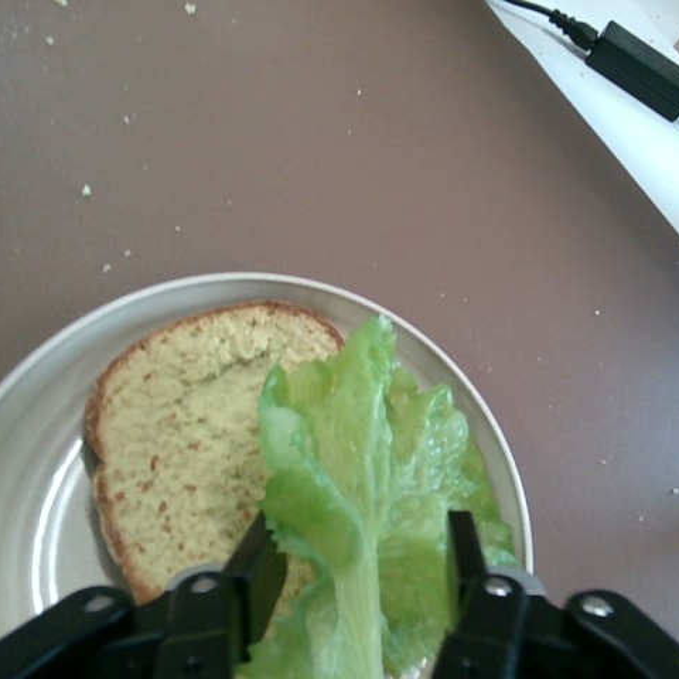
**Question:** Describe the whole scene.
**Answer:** A pale plate holding a slice of bread and a green lettuce leaf sits on a brown surface scattered with crumbs. Black gripper fingers reach in from the bottom, around the lettuce. A black cable and adapter-like block lie on a white surface in the top right corner.

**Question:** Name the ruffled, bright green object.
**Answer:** It is a lettuce leaf.

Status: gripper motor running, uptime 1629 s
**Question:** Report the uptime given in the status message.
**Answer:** 1629 s

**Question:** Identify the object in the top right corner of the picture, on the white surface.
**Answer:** It is a black rectangular block with a cable attached, resembling a power adapter.

**Question:** gap between jaw tips and the lettuce leaf at column 372, row 522?
**Answer:** 2.3 centimetres

